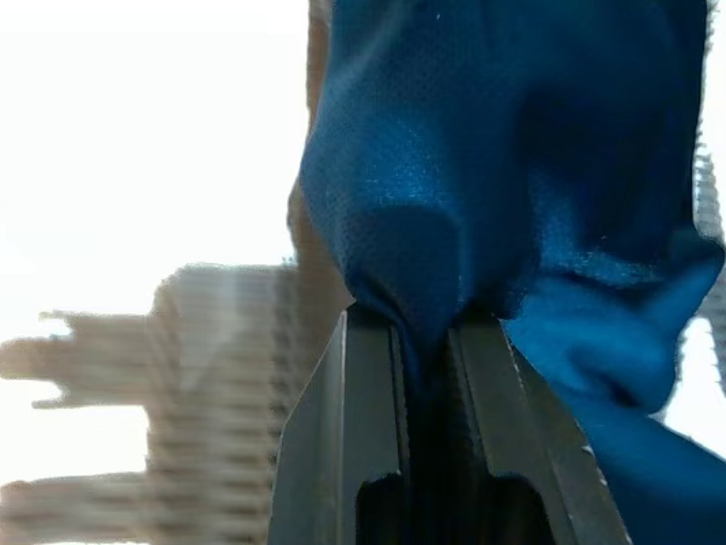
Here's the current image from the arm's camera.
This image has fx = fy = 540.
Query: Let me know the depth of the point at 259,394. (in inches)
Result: 4.9 in
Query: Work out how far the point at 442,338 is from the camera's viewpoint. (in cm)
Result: 8.9 cm
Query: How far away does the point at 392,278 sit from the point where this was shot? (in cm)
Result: 9.1 cm
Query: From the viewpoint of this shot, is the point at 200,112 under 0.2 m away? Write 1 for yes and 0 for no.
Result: 1
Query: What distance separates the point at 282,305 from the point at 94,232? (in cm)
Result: 4.7 cm
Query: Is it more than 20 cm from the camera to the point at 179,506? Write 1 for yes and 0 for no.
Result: 0
